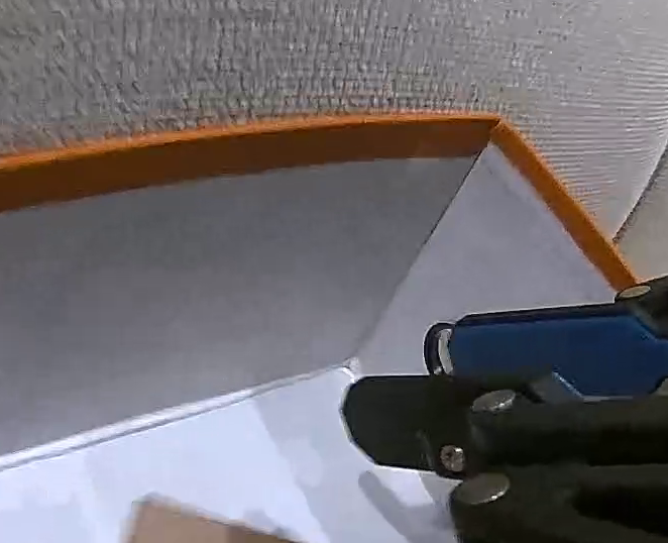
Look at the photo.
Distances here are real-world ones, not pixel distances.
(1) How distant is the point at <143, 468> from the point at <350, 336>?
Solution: 0.077 m.
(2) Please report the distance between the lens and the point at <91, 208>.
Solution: 0.147 m.
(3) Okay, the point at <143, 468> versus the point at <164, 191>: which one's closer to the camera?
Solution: The point at <164, 191>.
